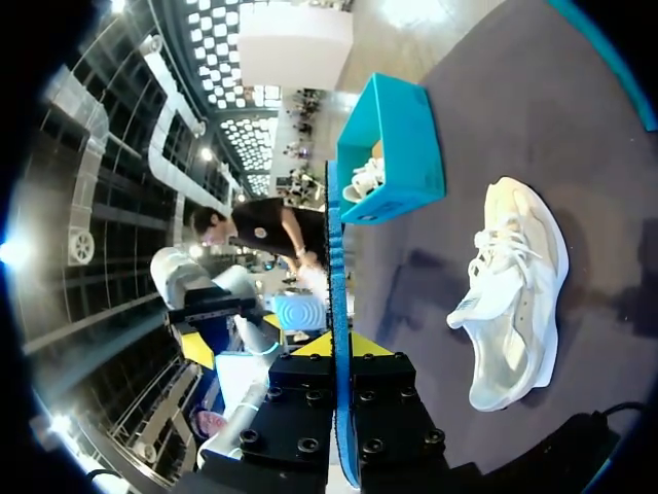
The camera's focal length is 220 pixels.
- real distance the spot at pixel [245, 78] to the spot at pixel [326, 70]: 2.19 m
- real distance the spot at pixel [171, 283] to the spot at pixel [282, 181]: 7.37 m
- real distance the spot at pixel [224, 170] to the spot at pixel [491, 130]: 8.58 m
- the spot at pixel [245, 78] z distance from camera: 3.91 m
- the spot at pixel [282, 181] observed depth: 6.95 m
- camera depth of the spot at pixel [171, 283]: 0.26 m
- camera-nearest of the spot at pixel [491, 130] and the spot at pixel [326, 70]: The spot at pixel [491, 130]
